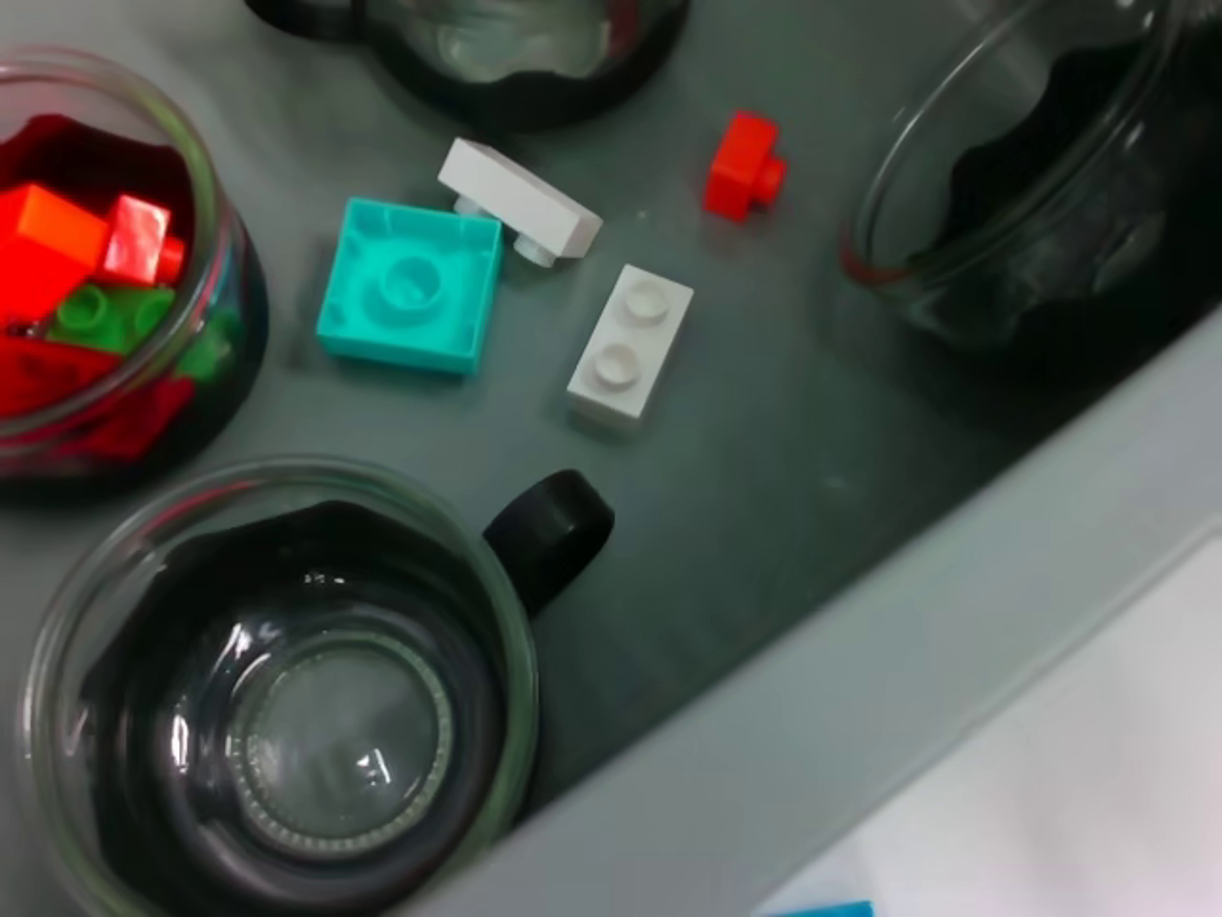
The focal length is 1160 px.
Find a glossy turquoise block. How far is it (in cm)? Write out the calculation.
Pixel: (407, 287)
Opposite edges: (331, 274), (492, 300)
Size in pixels = √((492 - 331)² + (300 - 274)²) = 163 px
Real size ≈ 3.2 cm
Depth = focal length · real size / size in pixels = 1160 · 3.2 / 163 = 22.8 cm
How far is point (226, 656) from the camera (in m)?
0.204
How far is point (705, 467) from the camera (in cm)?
23.3
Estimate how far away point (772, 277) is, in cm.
24.8
